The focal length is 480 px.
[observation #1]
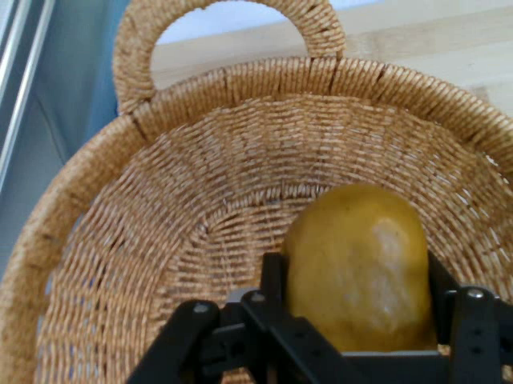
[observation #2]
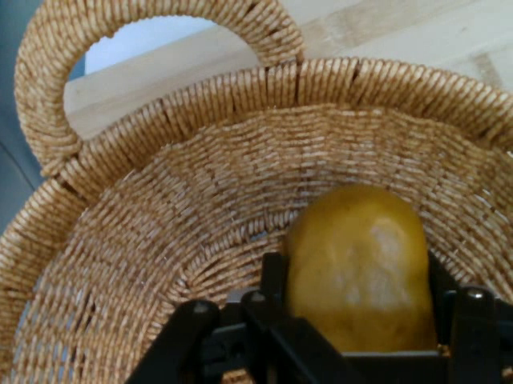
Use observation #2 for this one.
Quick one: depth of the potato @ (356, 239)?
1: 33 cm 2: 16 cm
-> 2
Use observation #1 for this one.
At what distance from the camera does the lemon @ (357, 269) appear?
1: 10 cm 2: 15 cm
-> 2
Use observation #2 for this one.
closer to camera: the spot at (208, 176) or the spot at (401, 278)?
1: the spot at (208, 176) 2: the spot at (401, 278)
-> 2
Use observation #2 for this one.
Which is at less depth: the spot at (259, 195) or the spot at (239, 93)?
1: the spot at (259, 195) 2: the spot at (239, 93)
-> 2
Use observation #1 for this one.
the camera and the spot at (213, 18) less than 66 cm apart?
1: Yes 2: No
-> 1
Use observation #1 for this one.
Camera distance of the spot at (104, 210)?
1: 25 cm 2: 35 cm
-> 1
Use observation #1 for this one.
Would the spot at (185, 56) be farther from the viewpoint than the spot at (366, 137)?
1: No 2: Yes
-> 2
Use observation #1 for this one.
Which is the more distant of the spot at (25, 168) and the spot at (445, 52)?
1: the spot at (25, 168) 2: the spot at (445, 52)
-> 1
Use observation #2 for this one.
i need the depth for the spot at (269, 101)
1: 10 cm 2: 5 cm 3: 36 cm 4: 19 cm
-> 4
